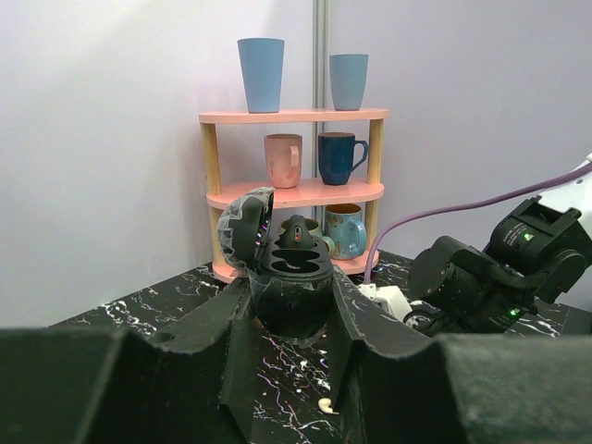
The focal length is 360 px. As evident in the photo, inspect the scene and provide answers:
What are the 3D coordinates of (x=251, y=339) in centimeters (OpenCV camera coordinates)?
(-1.2, 3.1, 9.7)

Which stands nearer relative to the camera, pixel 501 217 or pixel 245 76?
pixel 245 76

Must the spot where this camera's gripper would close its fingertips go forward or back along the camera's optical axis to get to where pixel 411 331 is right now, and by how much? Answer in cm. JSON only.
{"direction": "back", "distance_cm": 7.0}

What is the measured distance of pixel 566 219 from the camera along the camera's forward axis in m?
0.337

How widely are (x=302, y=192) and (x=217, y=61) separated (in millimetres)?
345

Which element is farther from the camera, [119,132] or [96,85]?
[119,132]

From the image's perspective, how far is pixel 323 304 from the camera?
11.2 cm

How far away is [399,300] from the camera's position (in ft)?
1.476

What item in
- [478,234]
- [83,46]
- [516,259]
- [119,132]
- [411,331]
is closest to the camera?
[411,331]

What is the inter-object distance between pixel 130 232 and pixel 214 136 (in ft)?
0.856

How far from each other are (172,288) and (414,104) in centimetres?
70.1

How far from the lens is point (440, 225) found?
88.9 cm

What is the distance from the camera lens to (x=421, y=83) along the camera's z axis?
834mm

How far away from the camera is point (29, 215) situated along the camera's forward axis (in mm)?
597

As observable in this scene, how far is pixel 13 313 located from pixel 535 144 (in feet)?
3.345

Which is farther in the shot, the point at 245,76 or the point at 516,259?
the point at 245,76

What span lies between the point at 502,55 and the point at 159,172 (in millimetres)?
735

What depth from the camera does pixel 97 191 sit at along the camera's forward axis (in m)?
0.668

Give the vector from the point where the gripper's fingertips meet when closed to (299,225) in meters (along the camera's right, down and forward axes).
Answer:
(0.003, -0.019, -0.009)

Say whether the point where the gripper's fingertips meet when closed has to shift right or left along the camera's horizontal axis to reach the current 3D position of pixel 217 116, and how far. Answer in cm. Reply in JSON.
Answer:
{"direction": "left", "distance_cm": 14.5}

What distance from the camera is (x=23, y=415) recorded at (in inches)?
1.16

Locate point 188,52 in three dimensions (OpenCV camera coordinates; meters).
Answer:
(-0.223, -0.354, 0.731)

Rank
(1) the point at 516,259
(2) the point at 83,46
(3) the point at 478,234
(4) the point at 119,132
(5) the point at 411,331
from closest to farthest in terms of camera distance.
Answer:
(5) the point at 411,331, (1) the point at 516,259, (2) the point at 83,46, (4) the point at 119,132, (3) the point at 478,234

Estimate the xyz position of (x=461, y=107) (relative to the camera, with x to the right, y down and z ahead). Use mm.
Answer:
(361, -259, 789)

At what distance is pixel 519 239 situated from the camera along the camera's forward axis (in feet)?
1.178

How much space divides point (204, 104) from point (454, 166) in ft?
1.914

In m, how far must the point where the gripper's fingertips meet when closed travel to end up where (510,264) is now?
0.307
